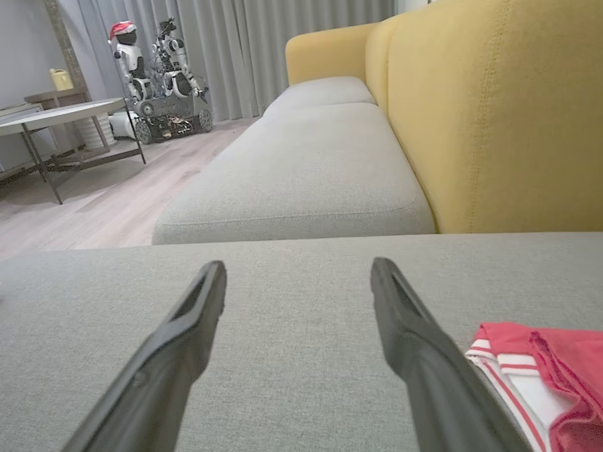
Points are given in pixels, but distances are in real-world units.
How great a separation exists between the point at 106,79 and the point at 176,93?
1.15 m

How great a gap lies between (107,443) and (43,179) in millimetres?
3269

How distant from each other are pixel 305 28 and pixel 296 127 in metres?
2.85

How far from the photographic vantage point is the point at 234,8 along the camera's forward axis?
11.595ft

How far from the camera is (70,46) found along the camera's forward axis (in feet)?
10.18

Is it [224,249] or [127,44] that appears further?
[127,44]

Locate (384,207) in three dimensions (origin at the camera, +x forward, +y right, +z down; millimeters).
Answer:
(662, 150, -34)

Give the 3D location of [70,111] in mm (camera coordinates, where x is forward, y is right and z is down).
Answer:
(2019, -1323, -654)

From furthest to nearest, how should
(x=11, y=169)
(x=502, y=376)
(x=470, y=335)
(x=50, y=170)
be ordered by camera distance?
(x=50, y=170)
(x=11, y=169)
(x=470, y=335)
(x=502, y=376)

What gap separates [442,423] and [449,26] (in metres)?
0.71

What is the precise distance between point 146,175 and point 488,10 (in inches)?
88.43

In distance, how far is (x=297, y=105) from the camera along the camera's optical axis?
1.78 m

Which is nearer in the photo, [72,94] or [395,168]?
[395,168]

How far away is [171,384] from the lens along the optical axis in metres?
0.07

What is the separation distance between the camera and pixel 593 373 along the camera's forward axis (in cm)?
22.7

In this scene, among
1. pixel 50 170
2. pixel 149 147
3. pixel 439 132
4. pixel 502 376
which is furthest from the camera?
pixel 149 147

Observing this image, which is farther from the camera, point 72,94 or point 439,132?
point 72,94

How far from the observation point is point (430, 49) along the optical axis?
2.399 ft

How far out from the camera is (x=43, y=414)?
273 millimetres

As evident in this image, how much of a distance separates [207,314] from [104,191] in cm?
239.2

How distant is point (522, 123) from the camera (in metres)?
0.50

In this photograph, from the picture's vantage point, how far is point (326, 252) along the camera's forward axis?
1.495ft

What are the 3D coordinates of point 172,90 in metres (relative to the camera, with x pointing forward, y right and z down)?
(3.416, -1.232, -1.285)
